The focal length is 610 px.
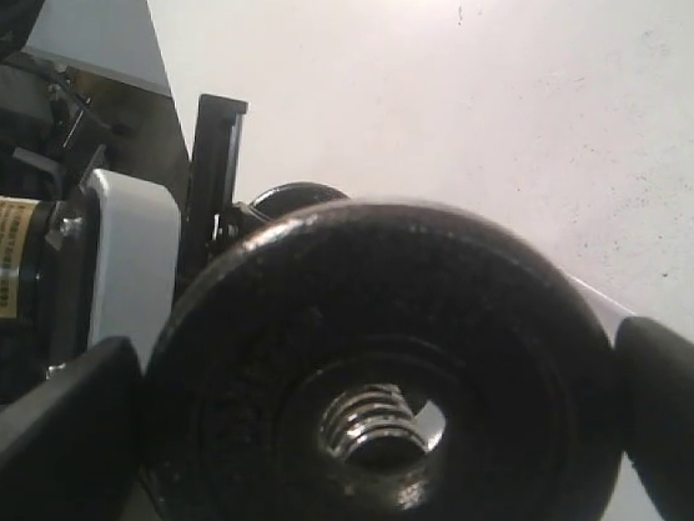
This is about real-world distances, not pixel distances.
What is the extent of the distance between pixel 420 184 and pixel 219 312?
315 millimetres

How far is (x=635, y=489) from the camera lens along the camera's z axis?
26.2 centimetres

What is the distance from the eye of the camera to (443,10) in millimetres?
425

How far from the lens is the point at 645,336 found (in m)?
0.100

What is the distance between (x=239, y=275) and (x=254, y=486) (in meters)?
0.035

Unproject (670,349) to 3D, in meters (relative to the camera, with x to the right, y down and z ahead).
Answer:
(0.050, 0.014, 0.095)

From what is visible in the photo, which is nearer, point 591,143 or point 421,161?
point 591,143

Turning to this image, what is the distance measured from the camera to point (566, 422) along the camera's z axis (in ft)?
0.328

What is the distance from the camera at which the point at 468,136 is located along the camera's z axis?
37.9cm

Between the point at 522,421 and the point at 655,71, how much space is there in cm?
26.3

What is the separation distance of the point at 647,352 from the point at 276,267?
61 mm

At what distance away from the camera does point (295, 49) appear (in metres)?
0.561

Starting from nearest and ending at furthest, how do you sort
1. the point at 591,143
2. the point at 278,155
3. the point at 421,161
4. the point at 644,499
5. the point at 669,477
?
the point at 669,477 < the point at 644,499 < the point at 591,143 < the point at 421,161 < the point at 278,155

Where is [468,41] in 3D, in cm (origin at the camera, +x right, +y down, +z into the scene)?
(8.0, -14.3, 39.9)

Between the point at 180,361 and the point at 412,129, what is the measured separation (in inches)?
13.54

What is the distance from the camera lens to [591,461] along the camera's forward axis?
0.102 m

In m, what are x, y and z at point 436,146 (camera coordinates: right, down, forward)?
(0.058, -0.074, 0.398)

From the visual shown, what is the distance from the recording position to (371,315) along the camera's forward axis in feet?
0.328

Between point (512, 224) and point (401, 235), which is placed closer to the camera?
point (401, 235)

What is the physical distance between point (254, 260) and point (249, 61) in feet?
1.864

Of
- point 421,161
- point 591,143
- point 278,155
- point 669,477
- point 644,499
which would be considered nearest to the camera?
point 669,477

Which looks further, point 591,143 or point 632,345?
point 591,143

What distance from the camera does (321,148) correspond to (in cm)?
49.2
